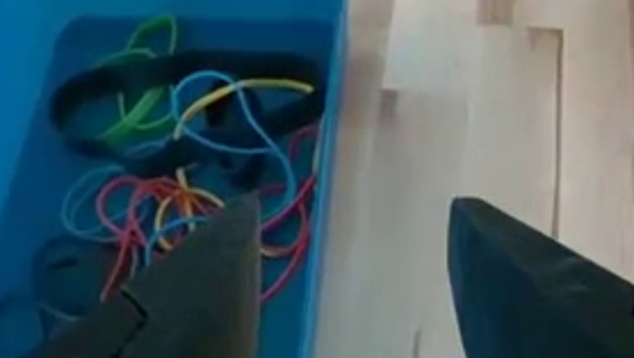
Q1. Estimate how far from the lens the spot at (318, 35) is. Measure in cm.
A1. 38.9 centimeters.

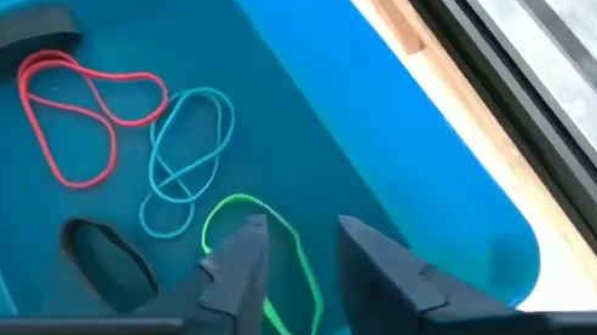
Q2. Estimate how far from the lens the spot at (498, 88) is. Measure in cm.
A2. 22.1 centimeters.

